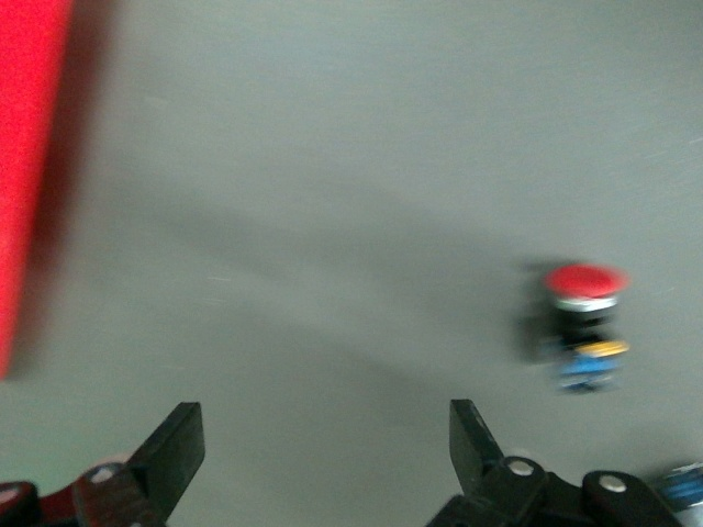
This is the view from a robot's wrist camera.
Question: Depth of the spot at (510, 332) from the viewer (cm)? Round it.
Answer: 30 centimetres

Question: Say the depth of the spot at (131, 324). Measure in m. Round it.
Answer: 0.31 metres

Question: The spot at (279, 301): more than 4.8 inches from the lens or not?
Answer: Yes

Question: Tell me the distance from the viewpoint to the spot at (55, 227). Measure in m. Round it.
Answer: 0.29 metres

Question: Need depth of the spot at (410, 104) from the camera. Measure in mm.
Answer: 248 millimetres

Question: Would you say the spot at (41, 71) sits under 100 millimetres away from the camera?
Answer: No

